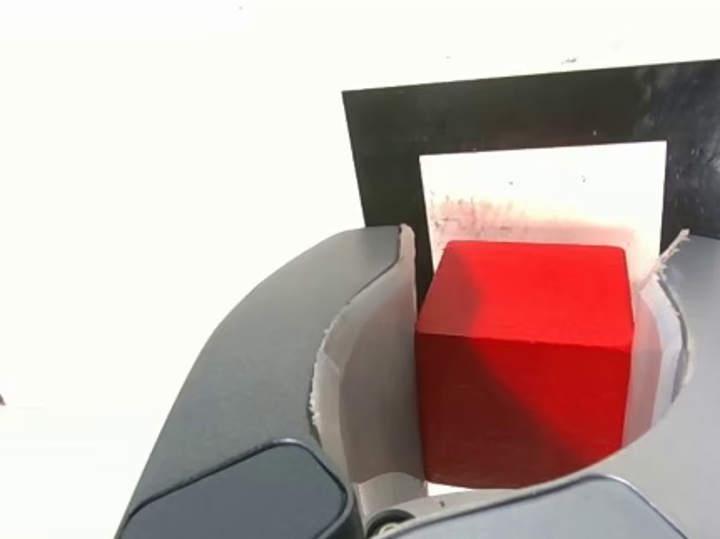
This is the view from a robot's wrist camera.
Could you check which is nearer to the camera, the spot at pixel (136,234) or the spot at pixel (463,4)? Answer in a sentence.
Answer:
Of the spot at pixel (136,234) and the spot at pixel (463,4), nearest the camera position is the spot at pixel (463,4).
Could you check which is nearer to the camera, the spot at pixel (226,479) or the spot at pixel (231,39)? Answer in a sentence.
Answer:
Of the spot at pixel (226,479) and the spot at pixel (231,39), nearest the camera position is the spot at pixel (226,479).
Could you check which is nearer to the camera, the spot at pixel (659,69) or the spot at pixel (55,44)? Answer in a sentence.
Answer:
Of the spot at pixel (659,69) and the spot at pixel (55,44), nearest the camera position is the spot at pixel (659,69).
